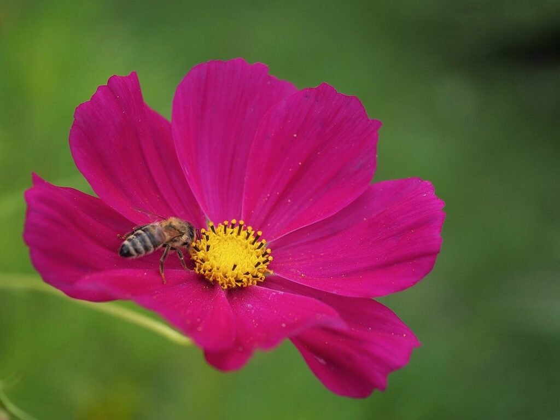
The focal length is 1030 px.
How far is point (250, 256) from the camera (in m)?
0.184
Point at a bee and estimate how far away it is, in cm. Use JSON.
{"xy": [158, 239], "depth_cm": 16.6}
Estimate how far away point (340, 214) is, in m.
0.187
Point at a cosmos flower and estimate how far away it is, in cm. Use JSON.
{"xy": [246, 216], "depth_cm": 19.3}
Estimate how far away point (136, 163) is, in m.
0.177
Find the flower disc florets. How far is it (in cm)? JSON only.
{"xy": [231, 255], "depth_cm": 18.2}
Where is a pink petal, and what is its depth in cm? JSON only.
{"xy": [367, 242], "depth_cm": 18.2}
